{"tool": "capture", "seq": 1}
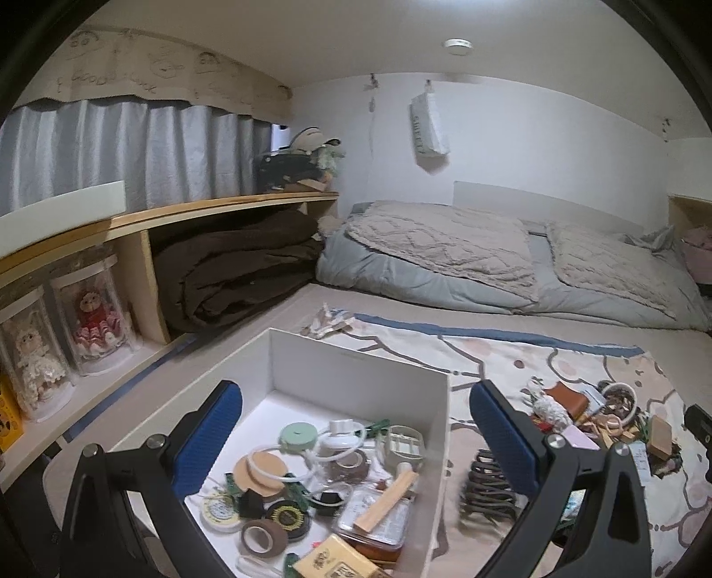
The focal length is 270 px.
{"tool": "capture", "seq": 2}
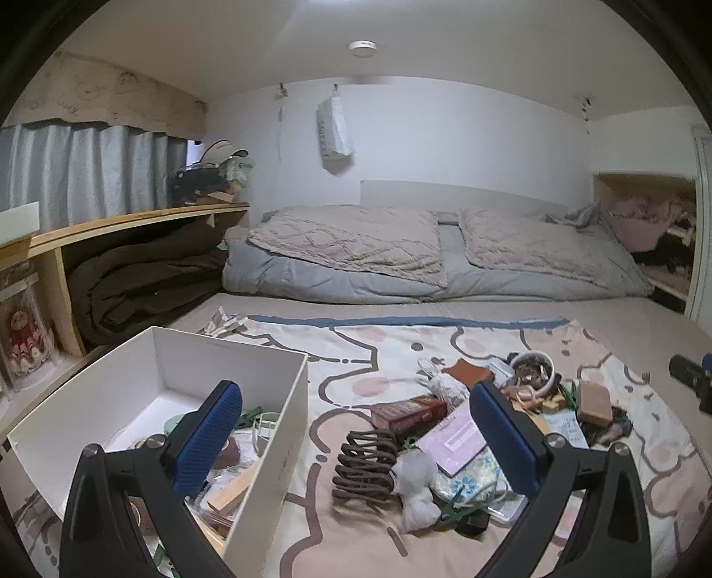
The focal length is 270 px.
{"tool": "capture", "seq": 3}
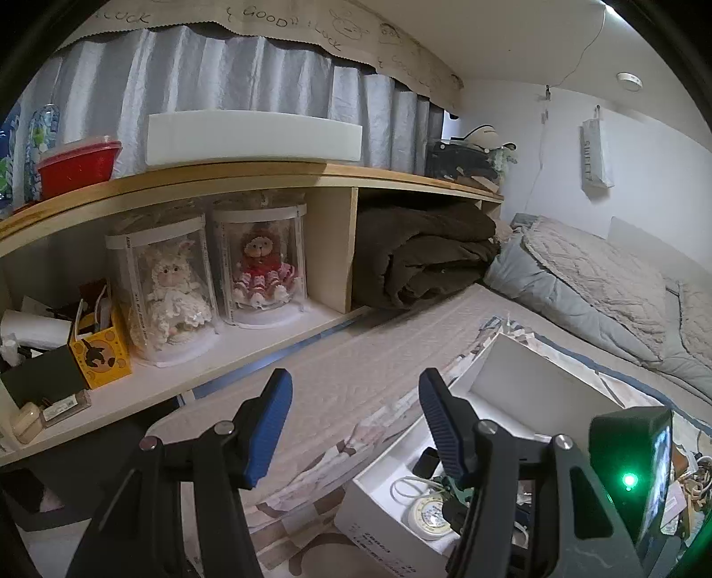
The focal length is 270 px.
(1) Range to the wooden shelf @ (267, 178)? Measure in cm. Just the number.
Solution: 32.0
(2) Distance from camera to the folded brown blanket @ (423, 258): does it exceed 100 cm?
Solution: No.
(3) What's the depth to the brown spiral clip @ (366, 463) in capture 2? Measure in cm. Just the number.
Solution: 24.7
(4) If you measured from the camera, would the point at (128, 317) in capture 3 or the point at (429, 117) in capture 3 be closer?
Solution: point at (128, 317) in capture 3
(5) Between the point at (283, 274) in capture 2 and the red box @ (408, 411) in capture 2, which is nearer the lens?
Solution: red box @ (408, 411) in capture 2
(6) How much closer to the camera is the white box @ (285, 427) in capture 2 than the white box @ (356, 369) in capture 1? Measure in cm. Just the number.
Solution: 12.8
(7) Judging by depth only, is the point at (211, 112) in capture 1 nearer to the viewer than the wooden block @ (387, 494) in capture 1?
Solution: No.
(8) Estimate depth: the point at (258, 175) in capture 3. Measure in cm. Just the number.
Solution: 30.8
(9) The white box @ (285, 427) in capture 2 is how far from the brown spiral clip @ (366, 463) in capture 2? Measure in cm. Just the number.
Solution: 9.2
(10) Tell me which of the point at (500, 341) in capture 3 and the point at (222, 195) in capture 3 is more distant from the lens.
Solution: point at (222, 195) in capture 3
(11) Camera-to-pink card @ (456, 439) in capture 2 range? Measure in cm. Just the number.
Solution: 27.2
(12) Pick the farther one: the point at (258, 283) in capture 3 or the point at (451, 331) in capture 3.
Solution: point at (451, 331) in capture 3
